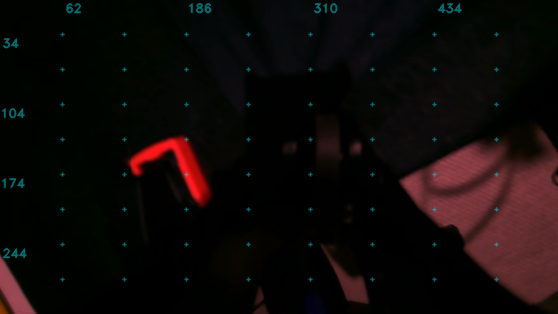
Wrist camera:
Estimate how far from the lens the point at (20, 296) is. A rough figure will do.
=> Estimated at 20 centimeters.
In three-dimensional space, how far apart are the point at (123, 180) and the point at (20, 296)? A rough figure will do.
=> roughly 11 centimeters
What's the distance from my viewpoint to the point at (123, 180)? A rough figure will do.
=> About 16 centimeters.
